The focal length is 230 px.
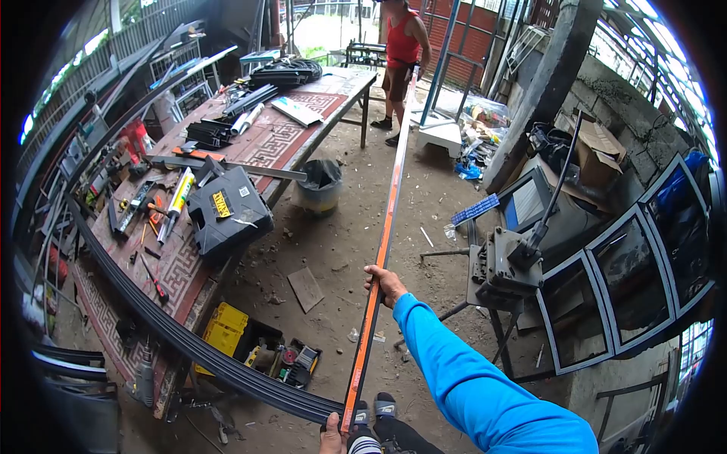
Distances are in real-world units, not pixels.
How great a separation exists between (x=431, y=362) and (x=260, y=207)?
634 millimetres

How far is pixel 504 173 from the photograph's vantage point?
5.478ft

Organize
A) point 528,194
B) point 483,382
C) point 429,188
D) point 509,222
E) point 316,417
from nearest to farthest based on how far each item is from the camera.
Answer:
1. point 483,382
2. point 316,417
3. point 528,194
4. point 509,222
5. point 429,188

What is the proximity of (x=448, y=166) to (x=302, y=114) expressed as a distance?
1.479 m

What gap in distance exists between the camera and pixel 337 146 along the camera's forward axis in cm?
220.1

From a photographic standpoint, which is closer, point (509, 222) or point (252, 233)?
point (252, 233)

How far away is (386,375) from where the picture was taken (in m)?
1.108

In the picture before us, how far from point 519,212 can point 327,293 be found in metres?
1.466

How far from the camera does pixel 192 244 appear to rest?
66.9cm

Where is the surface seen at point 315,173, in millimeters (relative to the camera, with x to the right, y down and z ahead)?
(-359, -376, 1541)

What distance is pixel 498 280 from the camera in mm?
730

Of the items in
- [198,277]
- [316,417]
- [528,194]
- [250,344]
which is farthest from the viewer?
[528,194]

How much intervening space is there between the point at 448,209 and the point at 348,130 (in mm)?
1320

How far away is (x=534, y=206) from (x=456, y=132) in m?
1.302

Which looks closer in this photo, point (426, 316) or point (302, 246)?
point (426, 316)

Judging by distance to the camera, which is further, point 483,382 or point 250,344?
point 250,344

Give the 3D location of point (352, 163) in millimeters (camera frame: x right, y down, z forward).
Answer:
(-144, -592, 2062)

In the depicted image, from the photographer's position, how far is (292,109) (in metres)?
1.152

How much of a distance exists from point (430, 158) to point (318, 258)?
4.709 ft

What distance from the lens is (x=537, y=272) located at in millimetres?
715

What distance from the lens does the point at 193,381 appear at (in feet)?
1.906

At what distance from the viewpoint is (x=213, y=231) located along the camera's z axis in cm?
61.5

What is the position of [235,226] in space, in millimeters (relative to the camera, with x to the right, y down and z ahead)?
(-406, -7, 630)
